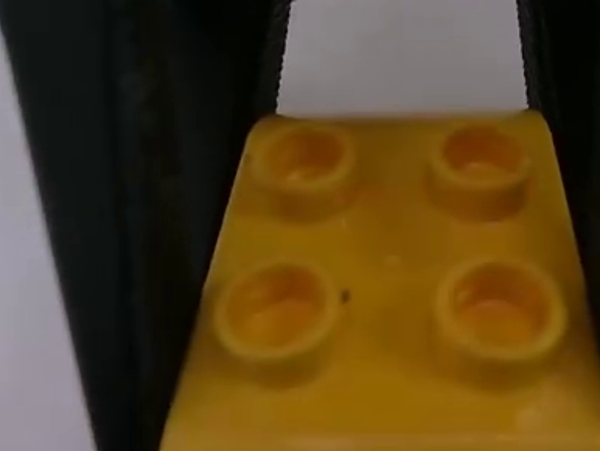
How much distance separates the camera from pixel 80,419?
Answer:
11.8 cm
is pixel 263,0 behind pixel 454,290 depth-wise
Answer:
Yes
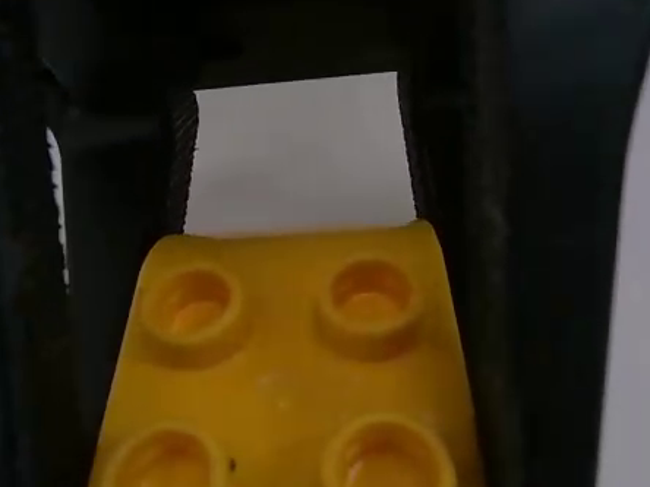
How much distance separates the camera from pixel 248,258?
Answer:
6.1 cm
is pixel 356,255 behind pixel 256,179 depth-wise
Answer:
No
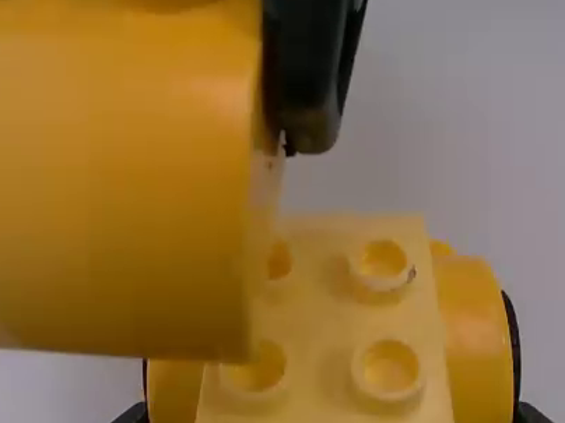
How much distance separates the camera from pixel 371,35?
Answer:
20.0 cm
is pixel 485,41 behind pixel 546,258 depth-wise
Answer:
Yes
